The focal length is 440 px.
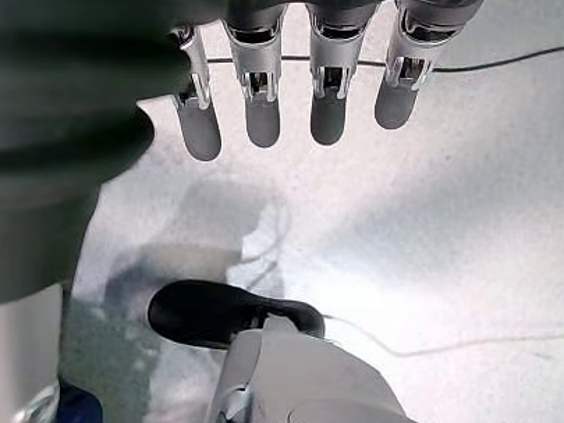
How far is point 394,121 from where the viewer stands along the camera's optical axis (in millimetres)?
162

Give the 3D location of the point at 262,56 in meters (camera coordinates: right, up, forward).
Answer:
(-0.006, 0.051, 0.148)

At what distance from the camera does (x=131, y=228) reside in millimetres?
508

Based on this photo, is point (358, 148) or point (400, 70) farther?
point (358, 148)

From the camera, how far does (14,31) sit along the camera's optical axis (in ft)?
0.122

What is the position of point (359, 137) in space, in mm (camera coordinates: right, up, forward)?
(95, 90, 537)

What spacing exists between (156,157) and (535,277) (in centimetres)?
47.7

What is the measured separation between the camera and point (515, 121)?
1.803 ft

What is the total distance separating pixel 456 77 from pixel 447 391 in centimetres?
38.3

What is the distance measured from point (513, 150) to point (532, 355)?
0.826 feet

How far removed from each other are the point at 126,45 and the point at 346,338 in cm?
50.1

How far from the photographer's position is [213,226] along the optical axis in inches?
20.46

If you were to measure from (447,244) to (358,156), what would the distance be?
152 mm

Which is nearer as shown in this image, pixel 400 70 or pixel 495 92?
pixel 400 70

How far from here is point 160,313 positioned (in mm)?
459

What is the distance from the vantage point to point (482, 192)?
1.763 feet

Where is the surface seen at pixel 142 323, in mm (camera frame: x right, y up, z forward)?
(-156, -126, 486)

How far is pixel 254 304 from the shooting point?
47.3 cm

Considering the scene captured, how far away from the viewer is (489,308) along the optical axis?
1.703ft

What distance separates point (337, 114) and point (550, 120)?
49.9cm
